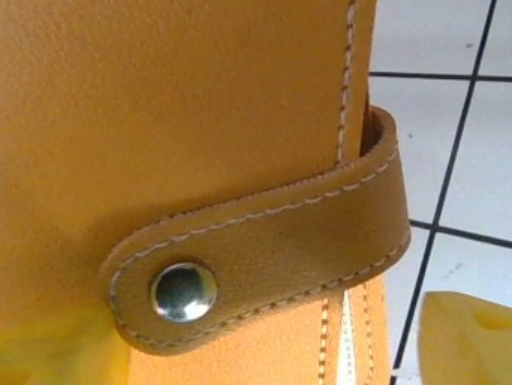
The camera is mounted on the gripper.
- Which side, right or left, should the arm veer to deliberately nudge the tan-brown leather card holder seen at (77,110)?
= left
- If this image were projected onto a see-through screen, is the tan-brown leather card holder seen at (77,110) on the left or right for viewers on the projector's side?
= left
